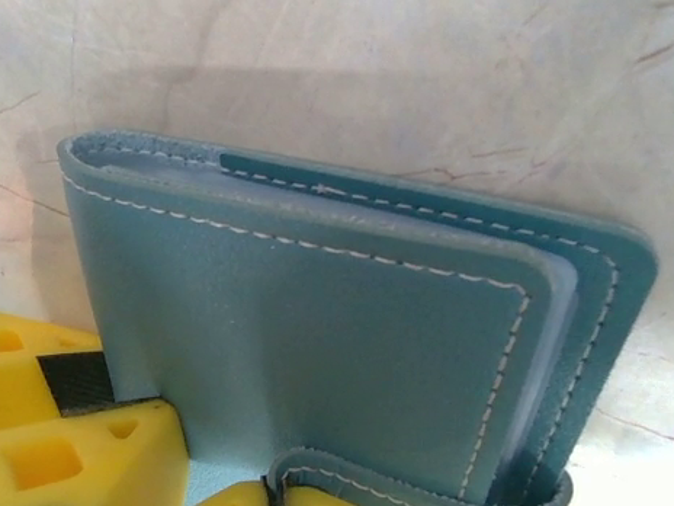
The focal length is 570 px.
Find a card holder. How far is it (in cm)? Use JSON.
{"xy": [408, 342], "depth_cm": 7.1}
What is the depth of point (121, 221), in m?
0.08
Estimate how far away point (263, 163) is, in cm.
8.0
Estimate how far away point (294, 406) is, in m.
0.09
